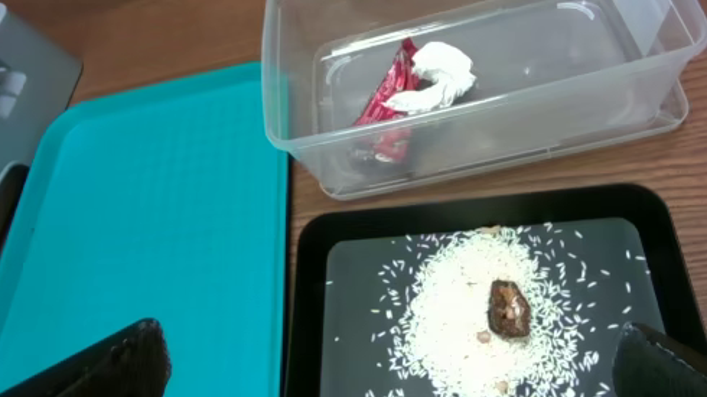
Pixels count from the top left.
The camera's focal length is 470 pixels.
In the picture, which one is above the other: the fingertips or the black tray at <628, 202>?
the black tray at <628, 202>
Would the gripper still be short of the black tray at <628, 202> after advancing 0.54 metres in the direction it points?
no
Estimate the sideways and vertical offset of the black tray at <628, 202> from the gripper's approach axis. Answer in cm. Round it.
right: 18 centimetres, down: 9 centimetres
